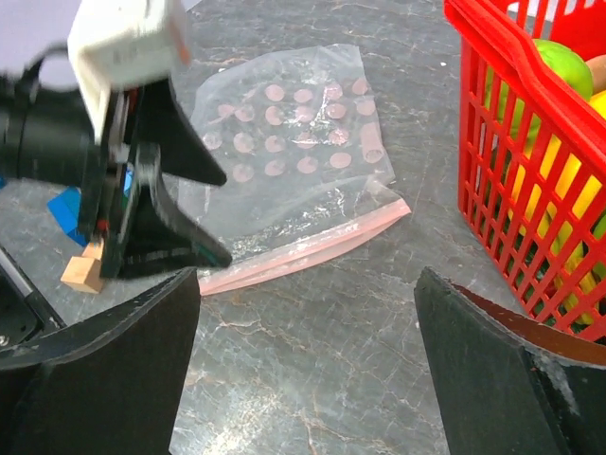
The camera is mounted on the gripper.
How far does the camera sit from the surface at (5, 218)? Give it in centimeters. 54.0 centimeters
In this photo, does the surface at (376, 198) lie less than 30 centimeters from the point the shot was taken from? No
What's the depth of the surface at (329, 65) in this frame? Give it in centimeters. 54.4 centimeters
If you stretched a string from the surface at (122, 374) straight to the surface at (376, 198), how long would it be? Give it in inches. 13.3 inches
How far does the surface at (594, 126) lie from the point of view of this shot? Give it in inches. 6.7 inches
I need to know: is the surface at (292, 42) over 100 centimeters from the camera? No
